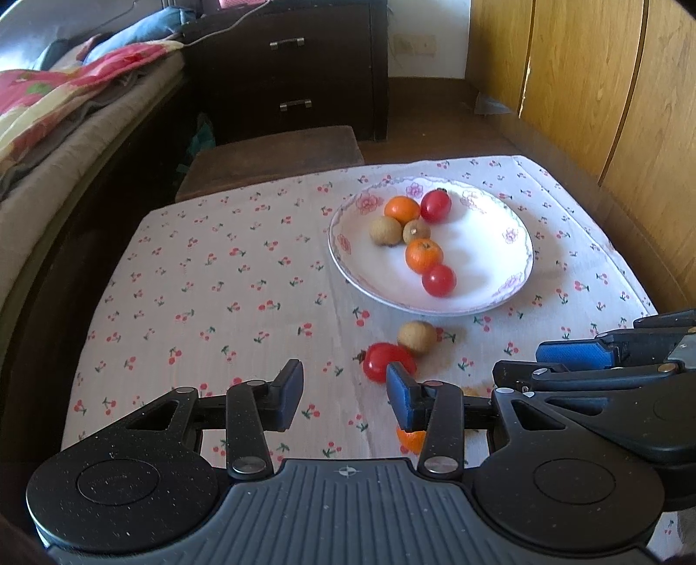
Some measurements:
To put the small brown fruit near (385,230) where the cherry-print cloth near (225,287) is, should it go right or left in the photo? left
Compared to the cherry-print cloth near (225,287), does the brown round fruit near (416,228) lie to the left or the right in this wrist-camera image? right
Answer up or down. In the frame, which way is the dark drawer chest from the cherry-print cloth near (225,287)? up
Vertical direction only, in the image: which way is the small brown fruit near (385,230) from the dark drawer chest, up or down? down
The brown round fruit near (416,228) remains still. In the picture, must the dark drawer chest travel down or up to get to it? down
camera frame: the location of the white floral plate near (484,240) relative to the small brown fruit near (385,230), as left/right, up/down, forward/back distances? I need it in inches. Round it. right by 4 in / down by 0 in / forward by 0 in
Getting the white floral plate near (484,240) to the dark drawer chest means moving it which way on screen, right or left? left
